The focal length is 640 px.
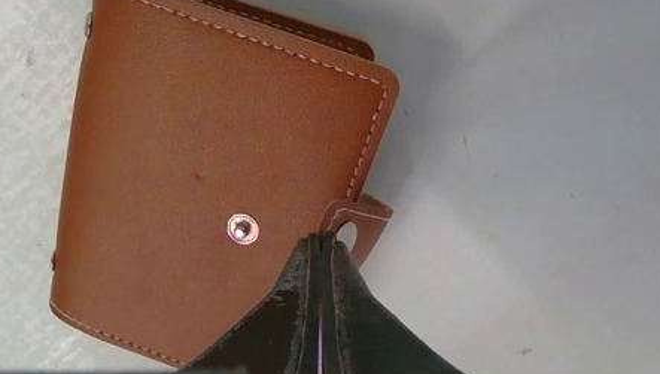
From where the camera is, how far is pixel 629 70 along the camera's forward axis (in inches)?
6.68

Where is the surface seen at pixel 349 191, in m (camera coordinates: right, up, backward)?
(0.005, -0.001, -0.161)

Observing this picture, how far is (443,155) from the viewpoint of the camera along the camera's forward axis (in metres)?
0.182

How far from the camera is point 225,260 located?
0.568 ft

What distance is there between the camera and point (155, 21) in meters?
0.150

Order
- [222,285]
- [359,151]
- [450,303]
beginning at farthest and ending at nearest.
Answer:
1. [450,303]
2. [222,285]
3. [359,151]

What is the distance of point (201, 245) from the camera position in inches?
6.79

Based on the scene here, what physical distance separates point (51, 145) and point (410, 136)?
104 millimetres

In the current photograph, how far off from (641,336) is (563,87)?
9.0 cm

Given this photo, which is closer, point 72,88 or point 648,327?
point 72,88

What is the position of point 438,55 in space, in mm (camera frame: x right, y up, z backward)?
(29, 35, -170)

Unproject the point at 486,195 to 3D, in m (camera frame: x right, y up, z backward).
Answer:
(0.045, -0.003, -0.187)

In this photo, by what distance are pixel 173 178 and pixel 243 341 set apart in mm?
87

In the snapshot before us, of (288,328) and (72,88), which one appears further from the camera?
(72,88)

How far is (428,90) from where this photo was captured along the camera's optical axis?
0.174m

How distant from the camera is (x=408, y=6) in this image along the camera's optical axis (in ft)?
0.541

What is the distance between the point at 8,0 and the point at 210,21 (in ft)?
0.202

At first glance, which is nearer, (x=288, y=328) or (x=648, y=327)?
(x=288, y=328)

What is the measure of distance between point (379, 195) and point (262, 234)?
39 mm

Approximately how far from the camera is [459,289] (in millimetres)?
201

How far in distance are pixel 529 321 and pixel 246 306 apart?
0.091 m

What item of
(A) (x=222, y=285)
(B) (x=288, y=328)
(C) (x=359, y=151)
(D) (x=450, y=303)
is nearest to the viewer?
(B) (x=288, y=328)

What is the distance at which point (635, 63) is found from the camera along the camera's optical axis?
16.9 cm
